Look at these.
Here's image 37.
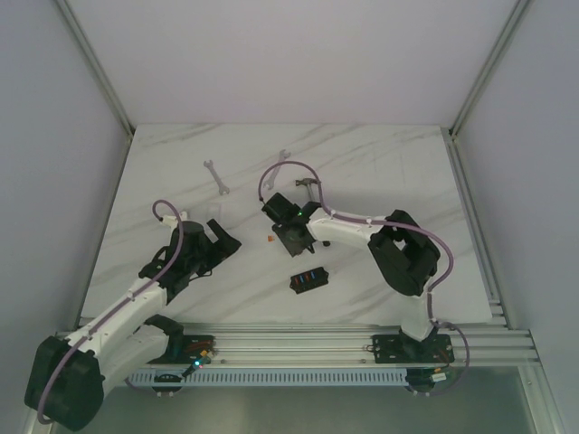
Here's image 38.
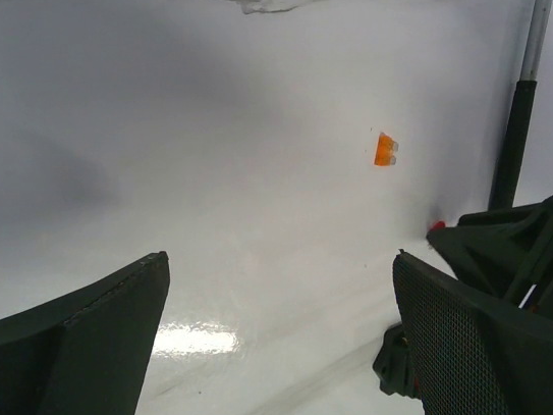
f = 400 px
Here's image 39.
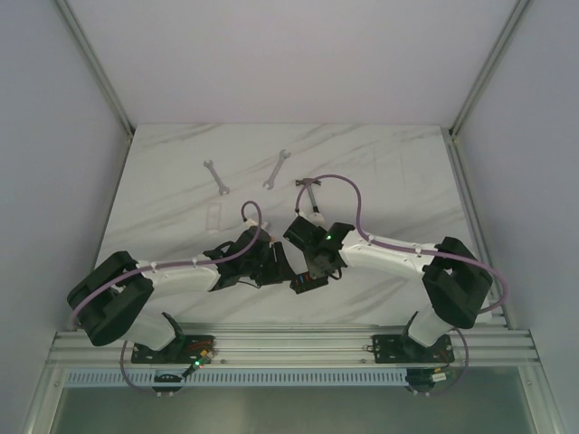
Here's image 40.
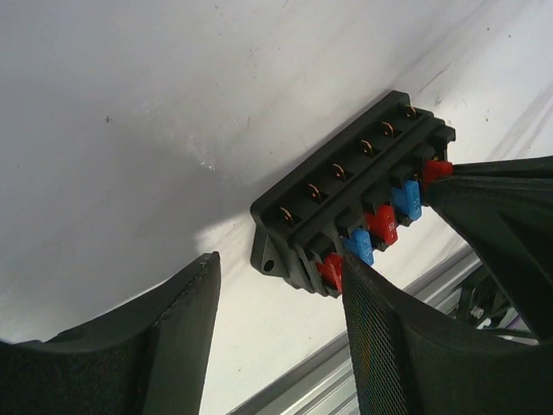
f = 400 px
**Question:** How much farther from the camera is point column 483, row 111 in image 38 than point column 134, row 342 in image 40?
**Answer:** 10 in

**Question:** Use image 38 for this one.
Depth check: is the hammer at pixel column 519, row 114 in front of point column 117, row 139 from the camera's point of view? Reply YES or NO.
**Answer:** NO

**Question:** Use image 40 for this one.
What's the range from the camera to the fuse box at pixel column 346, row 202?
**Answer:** around 6 in

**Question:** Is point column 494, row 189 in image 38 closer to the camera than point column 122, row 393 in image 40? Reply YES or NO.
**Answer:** NO

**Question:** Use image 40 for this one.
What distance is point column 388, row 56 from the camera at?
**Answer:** around 7 in

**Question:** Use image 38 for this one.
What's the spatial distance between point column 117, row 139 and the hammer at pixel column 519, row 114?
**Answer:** around 13 in

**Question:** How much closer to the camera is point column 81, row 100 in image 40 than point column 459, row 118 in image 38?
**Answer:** 7 in

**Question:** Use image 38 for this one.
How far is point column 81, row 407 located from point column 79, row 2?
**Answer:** around 6 in

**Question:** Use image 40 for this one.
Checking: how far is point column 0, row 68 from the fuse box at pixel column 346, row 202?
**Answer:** around 5 in

